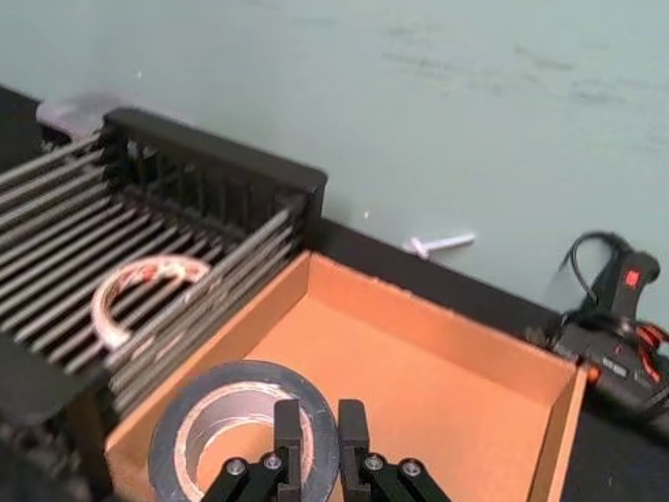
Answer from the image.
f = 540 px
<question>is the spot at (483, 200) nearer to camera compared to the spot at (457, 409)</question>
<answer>No</answer>
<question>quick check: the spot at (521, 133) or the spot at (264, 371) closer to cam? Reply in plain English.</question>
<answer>Comparing how far the spot at (521, 133) and the spot at (264, 371) are from the camera, the nearer is the spot at (264, 371).</answer>
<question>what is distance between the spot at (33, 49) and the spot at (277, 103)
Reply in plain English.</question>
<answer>Measured in 3D, the distance from the spot at (33, 49) to the spot at (277, 103) is 38.9cm.</answer>
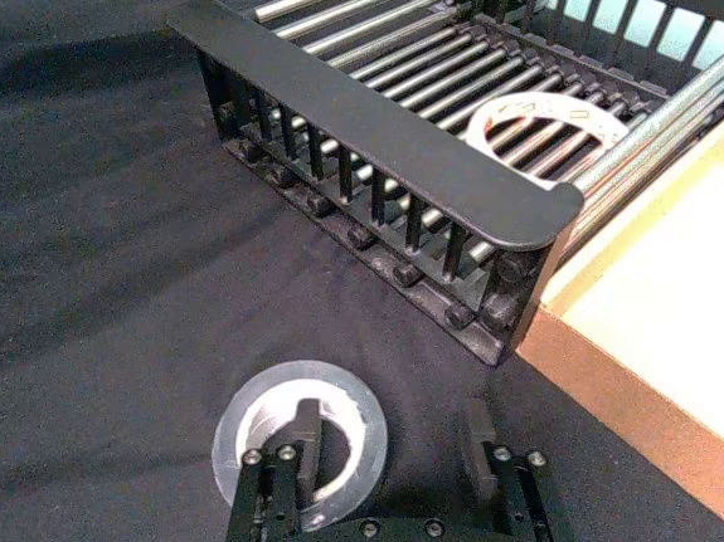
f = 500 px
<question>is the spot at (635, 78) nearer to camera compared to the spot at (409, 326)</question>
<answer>No</answer>
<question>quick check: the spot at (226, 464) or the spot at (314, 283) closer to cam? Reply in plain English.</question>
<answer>Comparing how far the spot at (226, 464) and the spot at (314, 283) are from the camera, the nearer is the spot at (226, 464).</answer>
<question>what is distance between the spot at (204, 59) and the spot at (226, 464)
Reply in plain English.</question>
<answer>Measured in 3D, the distance from the spot at (204, 59) to the spot at (226, 464) is 21.9cm.</answer>
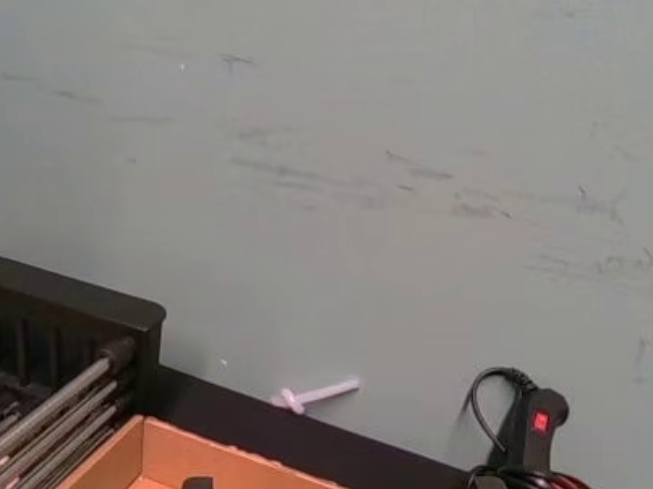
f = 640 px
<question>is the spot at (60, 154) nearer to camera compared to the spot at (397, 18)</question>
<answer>No</answer>
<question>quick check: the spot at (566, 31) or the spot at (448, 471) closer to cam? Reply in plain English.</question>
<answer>Comparing how far the spot at (566, 31) and the spot at (448, 471) are from the camera, the nearer is the spot at (566, 31).</answer>
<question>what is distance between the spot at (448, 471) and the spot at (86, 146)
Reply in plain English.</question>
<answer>Measured in 3D, the distance from the spot at (448, 471) to the spot at (86, 146) is 33.0cm.</answer>
